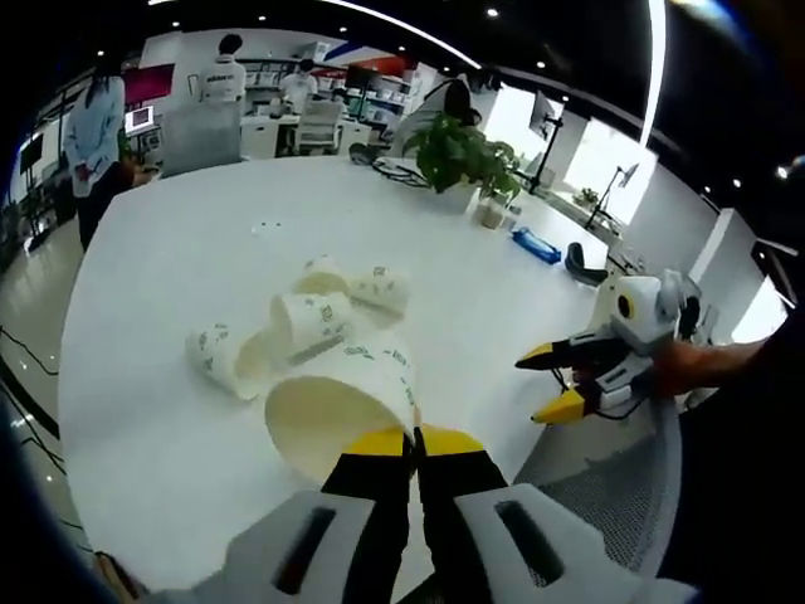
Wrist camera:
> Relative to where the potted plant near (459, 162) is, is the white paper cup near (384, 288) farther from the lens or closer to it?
closer
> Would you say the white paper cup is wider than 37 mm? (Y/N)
Y
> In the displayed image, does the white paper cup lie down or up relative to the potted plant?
down
